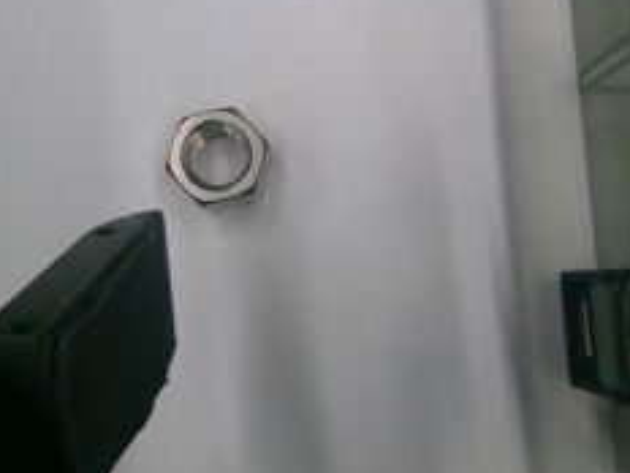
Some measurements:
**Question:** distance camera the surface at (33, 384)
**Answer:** Estimated at 2.5 inches.

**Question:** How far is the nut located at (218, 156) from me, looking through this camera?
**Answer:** Depth: 5.6 inches.

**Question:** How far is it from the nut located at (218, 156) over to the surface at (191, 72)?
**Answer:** Best guess: 0.9 inches.

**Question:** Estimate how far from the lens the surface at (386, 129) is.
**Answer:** Roughly 5.6 inches.

